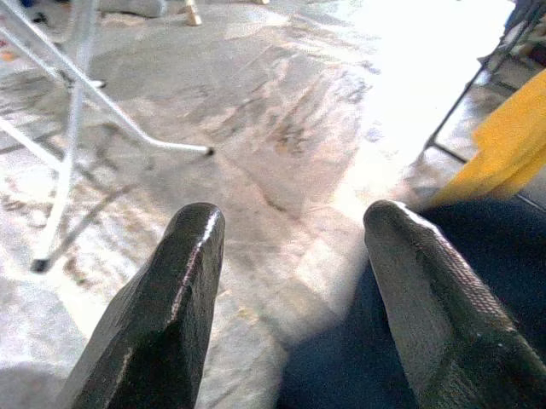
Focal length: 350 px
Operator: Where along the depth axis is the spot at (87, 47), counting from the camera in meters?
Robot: 0.703 meters
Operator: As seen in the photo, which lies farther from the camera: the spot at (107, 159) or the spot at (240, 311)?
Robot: the spot at (107, 159)
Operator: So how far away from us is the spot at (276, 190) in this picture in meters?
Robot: 1.064 meters
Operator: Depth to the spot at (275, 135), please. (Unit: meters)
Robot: 1.217 meters
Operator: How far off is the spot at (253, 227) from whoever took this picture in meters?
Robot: 0.975 meters
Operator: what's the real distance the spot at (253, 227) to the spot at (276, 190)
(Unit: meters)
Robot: 0.155 meters
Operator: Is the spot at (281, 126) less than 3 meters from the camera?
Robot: yes
